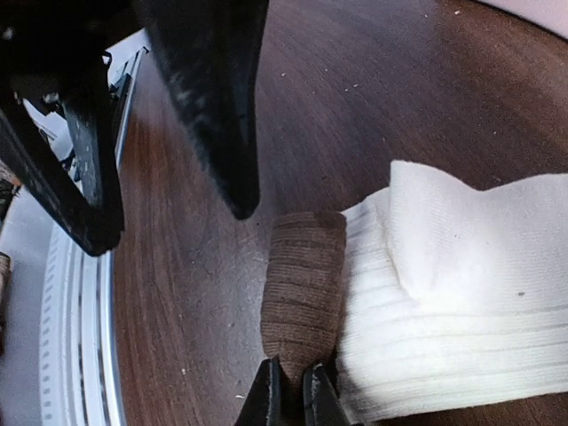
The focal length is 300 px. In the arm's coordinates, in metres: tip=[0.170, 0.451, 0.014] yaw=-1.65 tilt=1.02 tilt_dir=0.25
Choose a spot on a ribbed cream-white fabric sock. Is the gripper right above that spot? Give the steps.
Ribbed cream-white fabric sock: at (456, 268)
Going straight down, the gripper lands at: (293, 372)
Gap right in the image ~ 0.058 m
Gap up in the image ~ 0.027 m
Image right, in the arm's axes = (cos(yaw), sin(yaw)) = (cos(-1.65), sin(-1.65)) = (-0.079, -0.997)
Image up, in the arm's axes = (-sin(yaw), cos(yaw)) = (0.997, -0.079)
Move = gap right * image right + gap up * image up = 0.058 * (-0.079, -0.997) + 0.027 * (0.997, -0.079) = (0.022, -0.060) m
Target = tip + move = (0.170, 0.451) + (0.022, -0.060) = (0.192, 0.391) m
Distance to move = sqrt(0.022**2 + (-0.060)**2) = 0.064 m
Lined up (within 0.02 m)? 0.064 >= 0.02, so no
